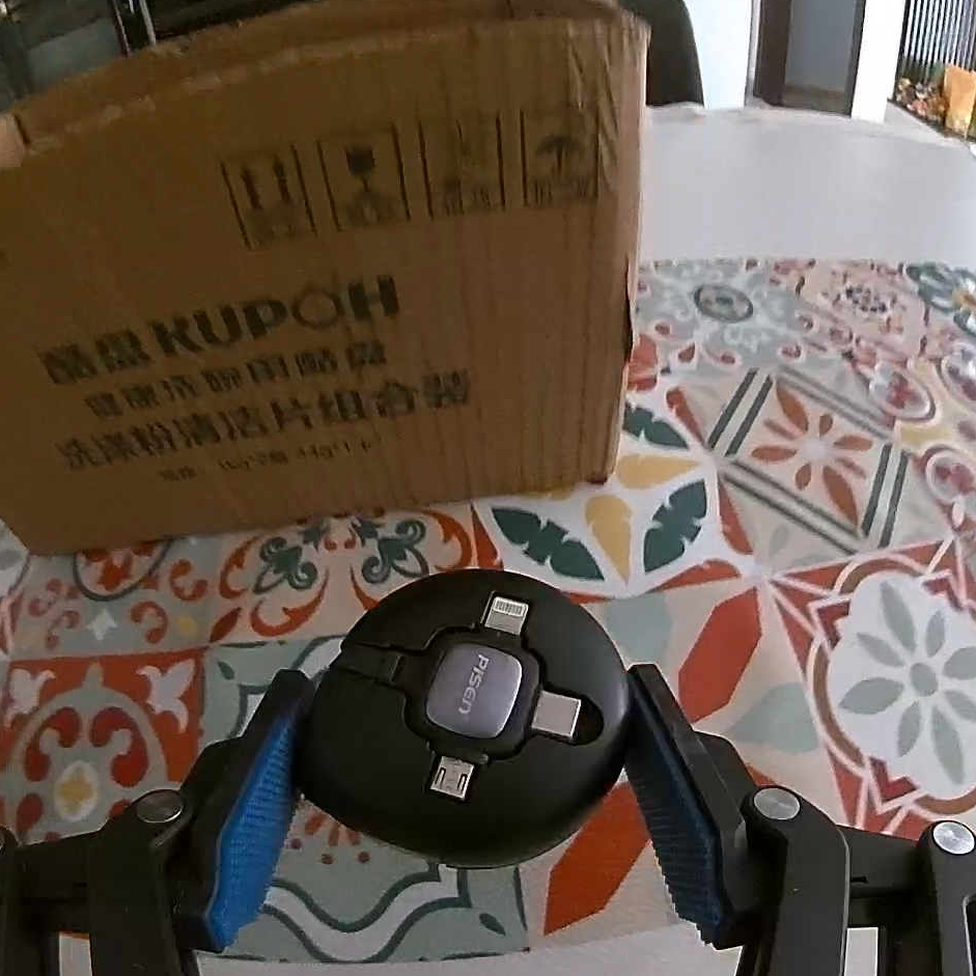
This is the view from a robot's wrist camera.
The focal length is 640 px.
Suppose you trimmed away the right half of the picture. Would most of the cardboard box at pixel [312, 258] remain?
yes
Pushed sideways the short way to the frame's border, which border does the cardboard box at pixel [312, 258] hit, left or right?
left
